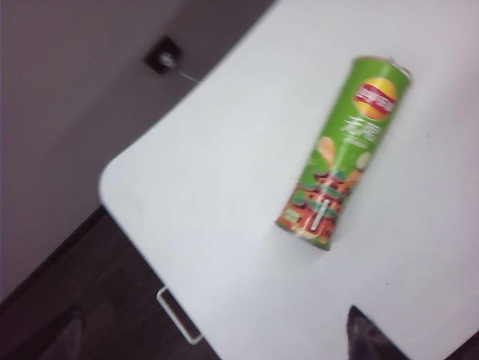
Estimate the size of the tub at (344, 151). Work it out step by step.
Actual size ~ 20.1 cm
Edge pixels: (300, 237), (388, 60)
Size in pixels = sqrt((388 - 300)**2 + (237 - 60)**2) = 198 px
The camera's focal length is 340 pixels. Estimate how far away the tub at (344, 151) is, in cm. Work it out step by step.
Distance from the camera = focal length * actual size / size in pixels = 340 * 20.1 / 198 = 34.5 cm
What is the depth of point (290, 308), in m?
0.404
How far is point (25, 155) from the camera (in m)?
0.832
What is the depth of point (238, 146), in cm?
45.3
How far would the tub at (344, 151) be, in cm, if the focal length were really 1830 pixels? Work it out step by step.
Distance from the camera = focal length * actual size / size in pixels = 1830 * 20.1 / 198 = 185.8 cm
